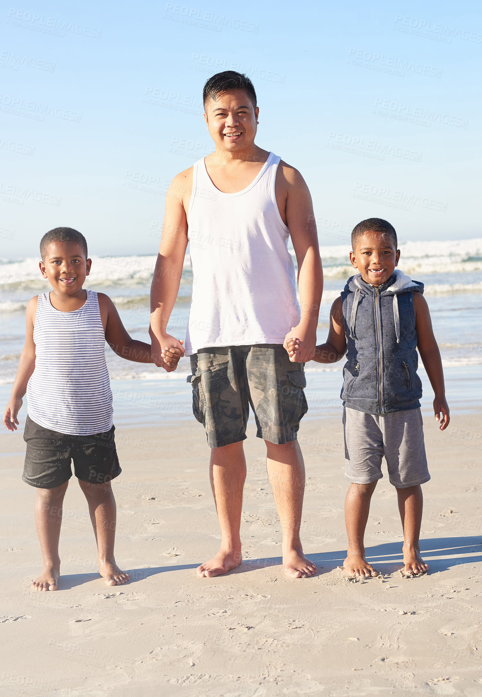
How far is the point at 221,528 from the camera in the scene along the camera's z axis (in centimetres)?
312

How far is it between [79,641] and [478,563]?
1747mm

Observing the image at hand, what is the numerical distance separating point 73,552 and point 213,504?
0.89 metres

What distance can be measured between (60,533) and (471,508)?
2199 mm

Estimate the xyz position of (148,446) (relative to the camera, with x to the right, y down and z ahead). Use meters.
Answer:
(-0.71, 0.76, 5.03)

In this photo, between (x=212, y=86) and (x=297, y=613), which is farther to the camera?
(x=212, y=86)

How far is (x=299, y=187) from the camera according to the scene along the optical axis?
113 inches

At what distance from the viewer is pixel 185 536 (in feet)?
11.0

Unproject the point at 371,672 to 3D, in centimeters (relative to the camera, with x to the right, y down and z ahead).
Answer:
(41, 101, 203)

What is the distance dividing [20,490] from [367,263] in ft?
8.47

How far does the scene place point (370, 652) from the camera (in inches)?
84.5

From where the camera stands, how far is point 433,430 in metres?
5.23

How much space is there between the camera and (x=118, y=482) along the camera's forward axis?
4.23m

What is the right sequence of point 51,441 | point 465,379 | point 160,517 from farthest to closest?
point 465,379 → point 160,517 → point 51,441

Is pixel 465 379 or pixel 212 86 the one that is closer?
pixel 212 86

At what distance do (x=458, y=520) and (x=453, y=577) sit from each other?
0.73 m

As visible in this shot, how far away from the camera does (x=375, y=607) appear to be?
2.50 metres

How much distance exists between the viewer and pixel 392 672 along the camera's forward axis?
2.02m

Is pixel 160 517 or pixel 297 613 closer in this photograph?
pixel 297 613

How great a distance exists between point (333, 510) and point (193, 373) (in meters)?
1.23

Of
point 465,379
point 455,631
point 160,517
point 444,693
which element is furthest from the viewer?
point 465,379

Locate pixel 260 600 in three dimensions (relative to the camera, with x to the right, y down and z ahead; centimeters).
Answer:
(8, 101, 260)

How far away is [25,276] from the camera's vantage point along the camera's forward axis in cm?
2484
